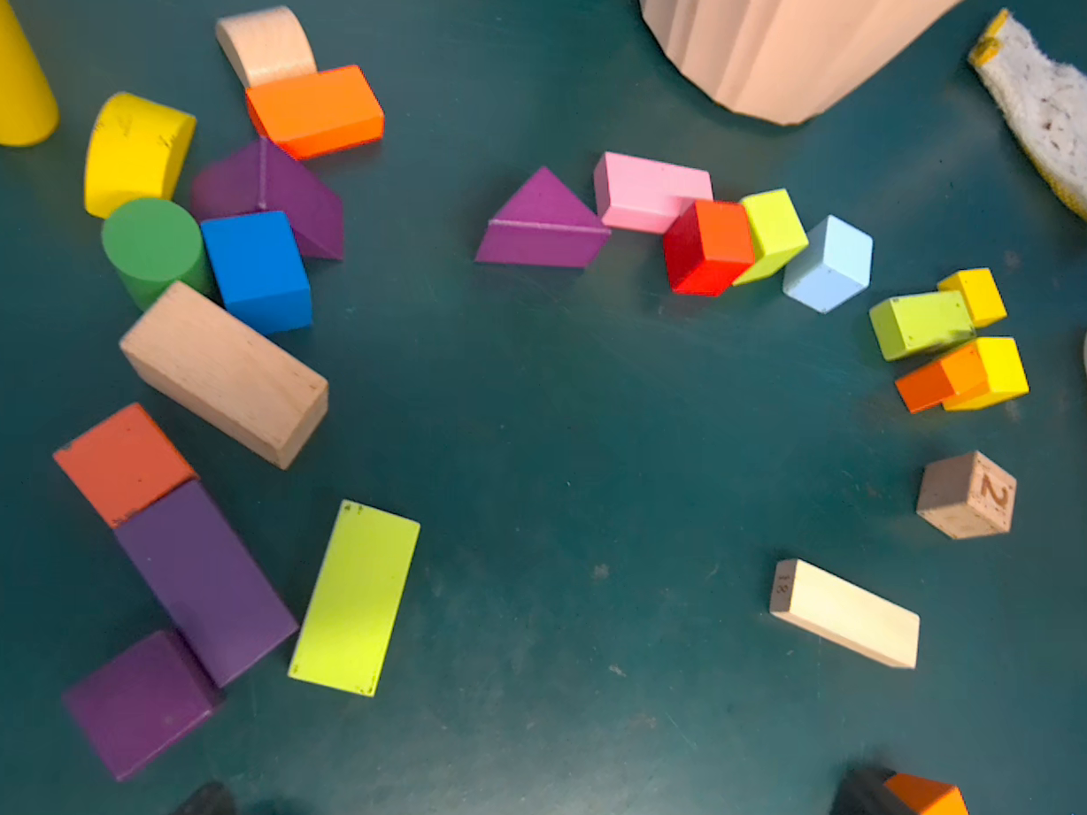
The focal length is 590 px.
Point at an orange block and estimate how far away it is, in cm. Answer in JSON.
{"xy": [315, 115], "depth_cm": 24.6}
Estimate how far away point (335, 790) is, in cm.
20.8
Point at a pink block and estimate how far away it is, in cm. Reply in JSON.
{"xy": [645, 189], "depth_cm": 29.0}
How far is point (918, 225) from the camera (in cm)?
37.5
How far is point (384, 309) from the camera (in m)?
0.252
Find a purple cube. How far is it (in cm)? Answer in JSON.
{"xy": [138, 705], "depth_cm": 17.3}
